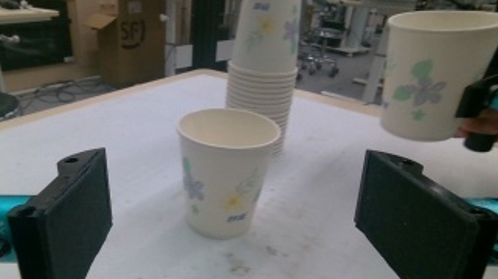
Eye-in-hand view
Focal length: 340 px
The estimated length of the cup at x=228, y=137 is 0.10m.
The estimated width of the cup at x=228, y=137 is 0.06m.
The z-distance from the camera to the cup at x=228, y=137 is 0.27m.
